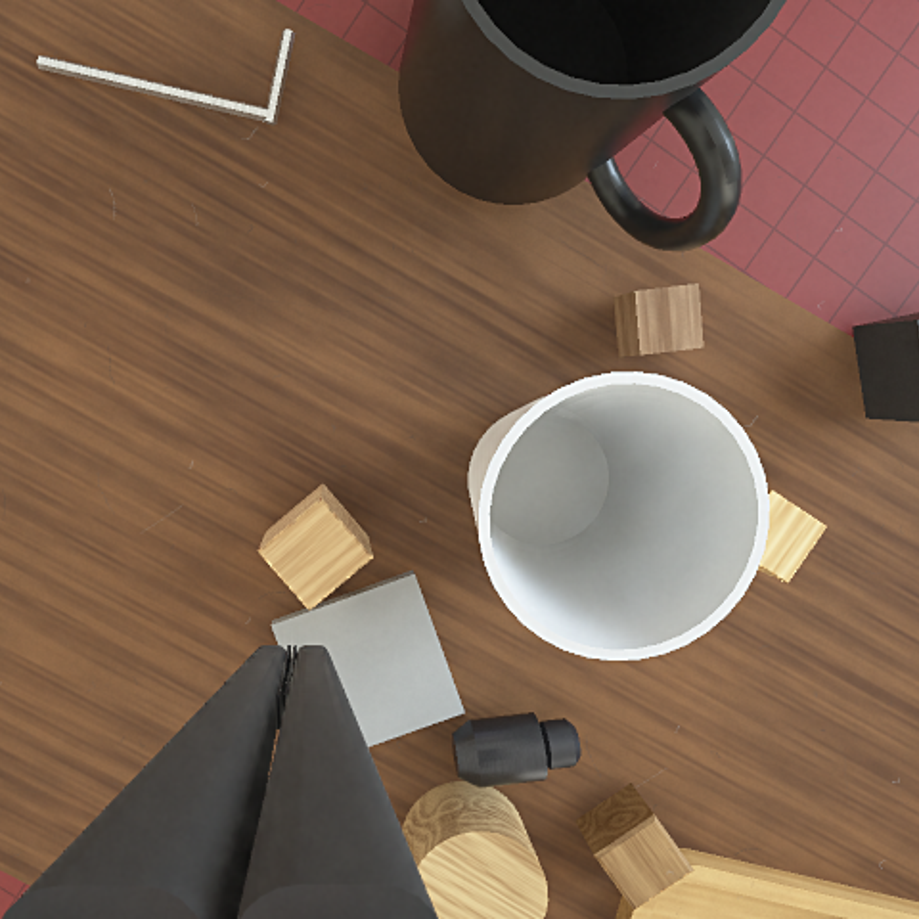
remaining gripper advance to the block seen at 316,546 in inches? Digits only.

4.2

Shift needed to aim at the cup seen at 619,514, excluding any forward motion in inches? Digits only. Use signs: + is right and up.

(+4.3, +0.5)

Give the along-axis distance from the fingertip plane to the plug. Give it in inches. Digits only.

4.9

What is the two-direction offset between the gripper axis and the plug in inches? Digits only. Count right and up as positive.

(+2.8, -2.8)

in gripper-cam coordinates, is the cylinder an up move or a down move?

down

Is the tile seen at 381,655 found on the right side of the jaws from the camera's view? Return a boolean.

true

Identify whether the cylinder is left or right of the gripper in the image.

right

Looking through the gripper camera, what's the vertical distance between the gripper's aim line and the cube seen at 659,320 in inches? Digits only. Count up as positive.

+3.2

